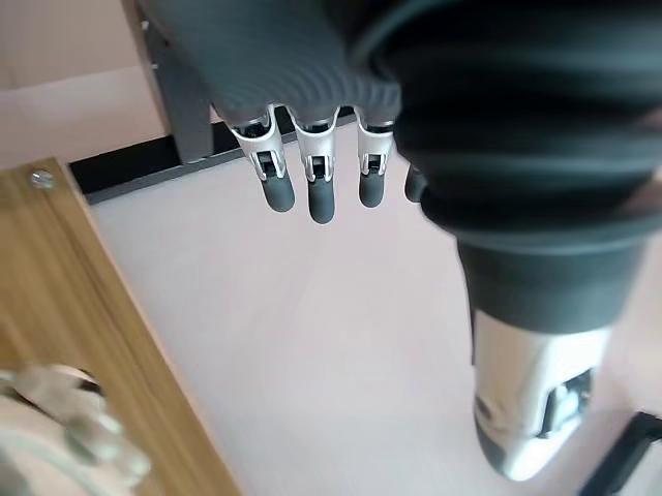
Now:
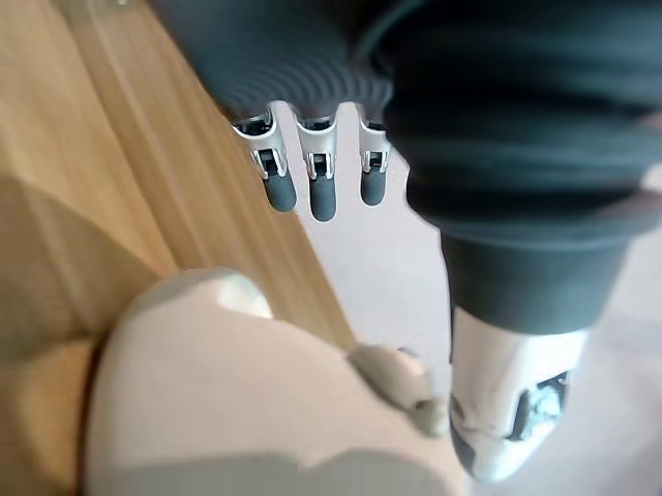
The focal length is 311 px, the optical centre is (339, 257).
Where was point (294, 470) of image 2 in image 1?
out of view
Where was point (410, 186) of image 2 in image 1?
on the gripper
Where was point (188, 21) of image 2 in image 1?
on the gripper
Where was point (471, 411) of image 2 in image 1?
on the gripper
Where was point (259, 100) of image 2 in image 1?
on the gripper
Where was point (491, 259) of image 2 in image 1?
on the gripper
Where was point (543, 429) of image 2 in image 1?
on the gripper
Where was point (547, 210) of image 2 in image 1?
on the gripper
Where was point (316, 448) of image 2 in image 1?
out of view
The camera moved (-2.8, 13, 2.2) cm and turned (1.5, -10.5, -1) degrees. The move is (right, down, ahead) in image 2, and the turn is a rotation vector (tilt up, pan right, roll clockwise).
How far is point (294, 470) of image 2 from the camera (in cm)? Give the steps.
In image 1: out of view, so can't triangulate
Estimated depth ≈ 7.2 cm
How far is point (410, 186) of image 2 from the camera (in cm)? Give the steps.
In image 1: it moves with the camera, so can't triangulate
Estimated depth ≈ 6.5 cm
